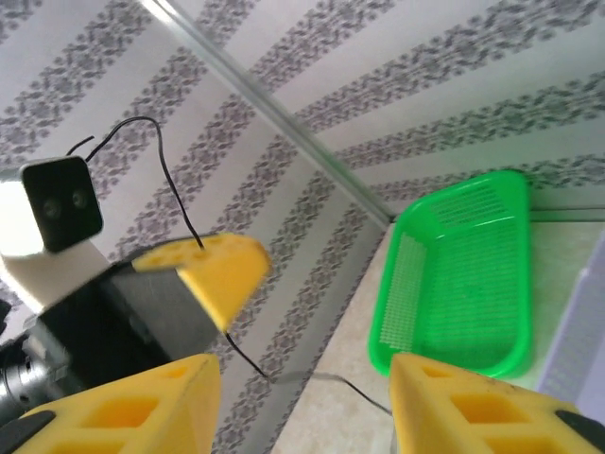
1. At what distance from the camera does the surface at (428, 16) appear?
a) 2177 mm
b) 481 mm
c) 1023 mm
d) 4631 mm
b) 481 mm
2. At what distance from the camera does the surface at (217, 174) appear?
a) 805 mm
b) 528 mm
a) 805 mm
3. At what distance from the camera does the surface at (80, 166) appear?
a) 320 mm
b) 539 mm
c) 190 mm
c) 190 mm
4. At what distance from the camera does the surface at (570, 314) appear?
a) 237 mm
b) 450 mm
b) 450 mm
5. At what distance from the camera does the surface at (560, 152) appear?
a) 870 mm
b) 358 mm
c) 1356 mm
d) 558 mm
d) 558 mm
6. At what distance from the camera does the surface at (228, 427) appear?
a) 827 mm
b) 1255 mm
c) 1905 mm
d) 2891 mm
a) 827 mm
